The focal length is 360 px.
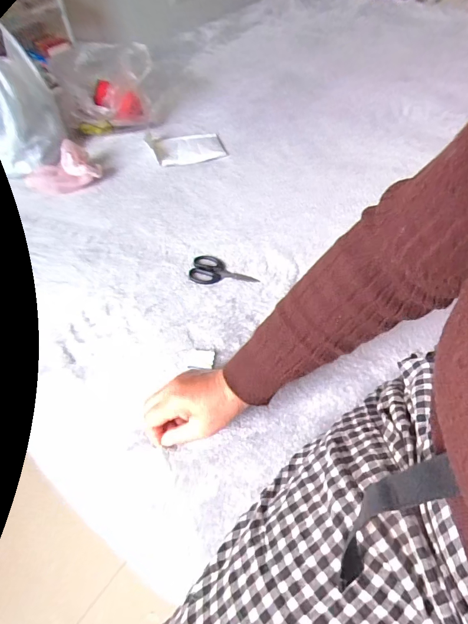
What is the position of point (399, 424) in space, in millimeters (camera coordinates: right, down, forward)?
(151, 102, 329)

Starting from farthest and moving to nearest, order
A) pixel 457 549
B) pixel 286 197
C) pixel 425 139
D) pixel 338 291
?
pixel 425 139, pixel 286 197, pixel 338 291, pixel 457 549

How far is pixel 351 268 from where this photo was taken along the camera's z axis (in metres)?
0.317

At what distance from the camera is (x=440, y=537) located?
0.255 m

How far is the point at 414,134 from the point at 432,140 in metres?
0.043

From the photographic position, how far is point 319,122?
35.20 inches

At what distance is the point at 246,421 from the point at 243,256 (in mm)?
306

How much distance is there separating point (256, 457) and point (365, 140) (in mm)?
758

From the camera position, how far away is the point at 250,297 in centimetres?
58.6

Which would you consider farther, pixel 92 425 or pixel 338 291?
pixel 92 425

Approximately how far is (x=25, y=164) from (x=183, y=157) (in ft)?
1.076

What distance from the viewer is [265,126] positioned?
2.949 feet

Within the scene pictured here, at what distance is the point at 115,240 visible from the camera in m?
0.661

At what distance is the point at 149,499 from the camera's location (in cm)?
40.3

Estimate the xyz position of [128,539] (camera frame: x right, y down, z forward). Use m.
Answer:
(-0.115, 0.248, 0.394)

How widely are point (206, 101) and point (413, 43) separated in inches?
26.91

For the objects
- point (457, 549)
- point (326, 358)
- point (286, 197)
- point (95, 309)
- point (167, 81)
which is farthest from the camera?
point (167, 81)

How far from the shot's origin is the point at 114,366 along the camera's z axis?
49.1 cm

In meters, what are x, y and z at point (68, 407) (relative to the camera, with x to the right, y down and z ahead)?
(-0.214, 0.123, 0.466)

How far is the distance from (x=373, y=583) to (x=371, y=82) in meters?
1.113

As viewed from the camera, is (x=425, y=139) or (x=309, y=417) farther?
(x=425, y=139)

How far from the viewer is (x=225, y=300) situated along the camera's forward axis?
580mm

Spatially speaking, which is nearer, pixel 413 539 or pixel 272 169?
pixel 413 539
